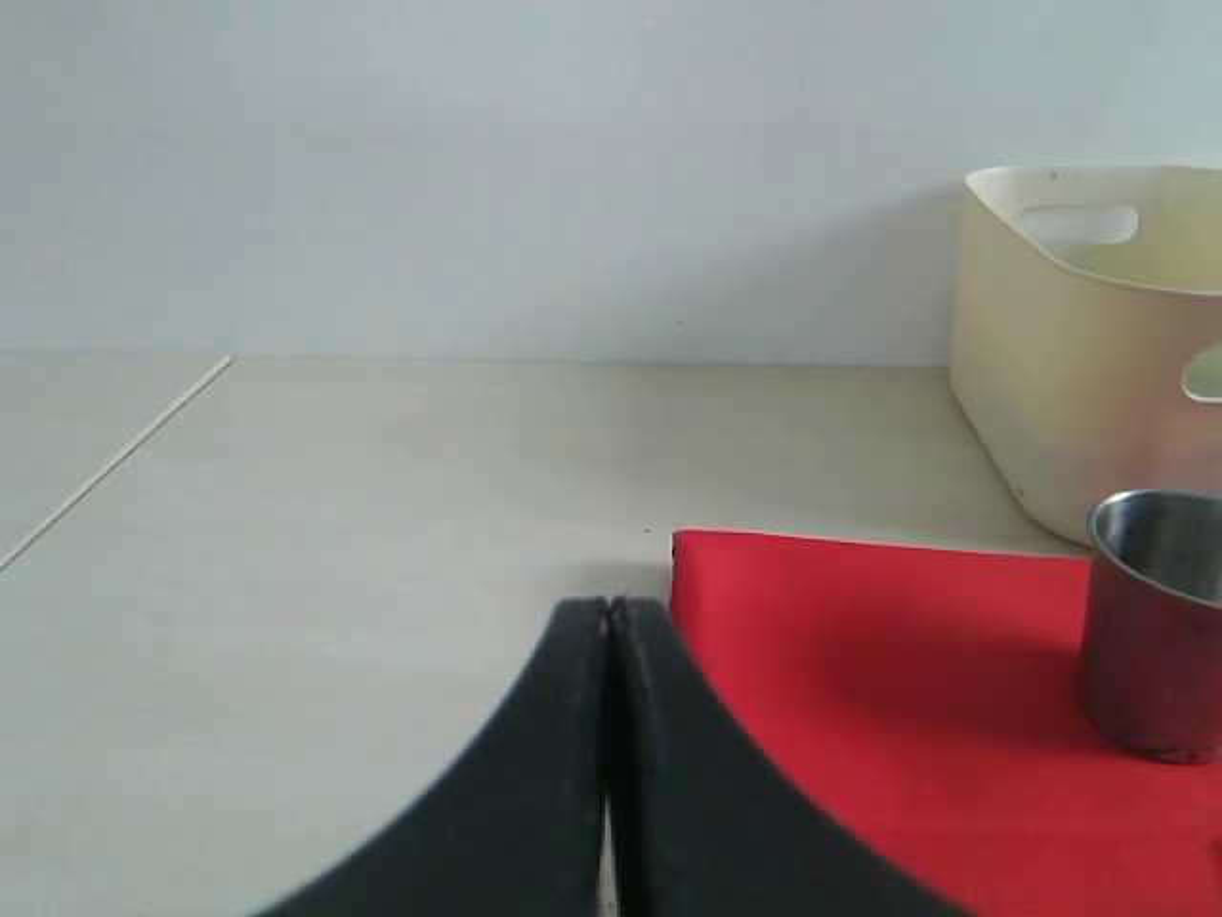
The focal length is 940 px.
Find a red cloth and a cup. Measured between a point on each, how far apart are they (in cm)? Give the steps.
Red cloth: at (902, 677), depth ≈ 39.5 cm
Cup: at (1152, 639), depth ≈ 33.4 cm
Gap in the image plane ≈ 7.5 cm
Depth gap = 39.5 - 33.4 = 6.1 cm
Straight-line distance = √(gap in the image plane² + depth gap²) = √(7.5² + 6.1²) = 9.7 cm
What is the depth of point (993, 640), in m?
0.413
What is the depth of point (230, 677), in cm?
41.8
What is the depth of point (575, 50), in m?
0.614
